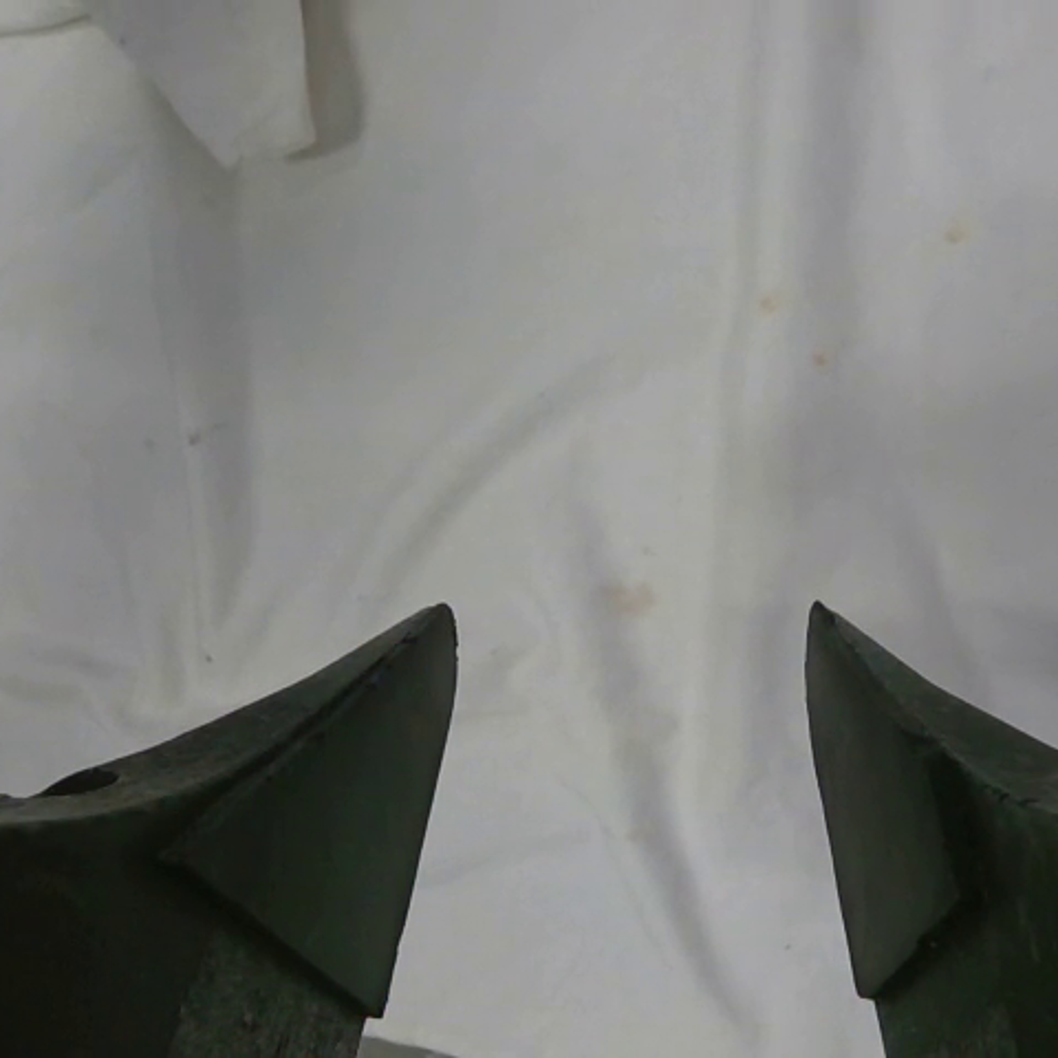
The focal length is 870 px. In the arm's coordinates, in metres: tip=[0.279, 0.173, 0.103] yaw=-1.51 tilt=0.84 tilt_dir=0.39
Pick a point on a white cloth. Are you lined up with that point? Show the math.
White cloth: pixel (666, 320)
Going straight down, the gripper lands at: (761, 561)
Error right in the image ≈ -0.027 m
Error up in the image ≈ 0.066 m
Image right, in the arm's axes = (cos(yaw), sin(yaw)) = (cos(-1.51), sin(-1.51)) = (0.061, -0.998)
Image up, in the arm's axes = (-sin(yaw), cos(yaw)) = (0.998, 0.061)
Move = error right * image right + error up * image up = -0.027 * (0.061, -0.998) + 0.066 * (0.998, 0.061) = (0.064, 0.031) m
Target = tip + move = (0.279, 0.173) + (0.064, 0.031) = (0.343, 0.204) m
Distance to move = sqrt(0.064^2 + 0.031^2) = 0.071 m
Lined up (within 0.02 m)? 0.071 >= 0.02, so no
